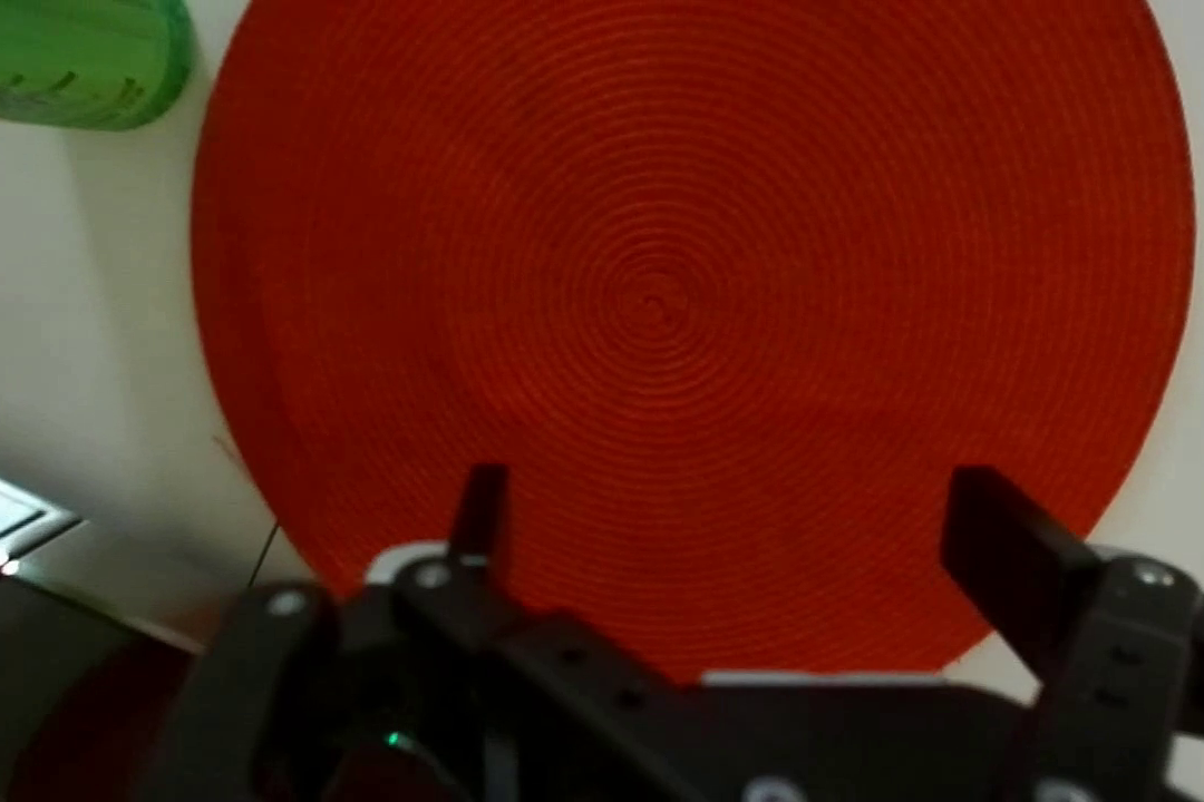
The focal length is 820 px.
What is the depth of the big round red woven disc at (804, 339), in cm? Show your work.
Physical size ≈ 36.8 cm
Opposite edges: (204, 339), (1177, 339)
Size in the image = 1177 - 204 = 973 px
Depth = focal length * physical size / size in the image = 820 * 36.8 / 973 = 31.0 cm
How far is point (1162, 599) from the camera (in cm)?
11.0
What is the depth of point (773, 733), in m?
0.083
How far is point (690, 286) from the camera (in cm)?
31.0
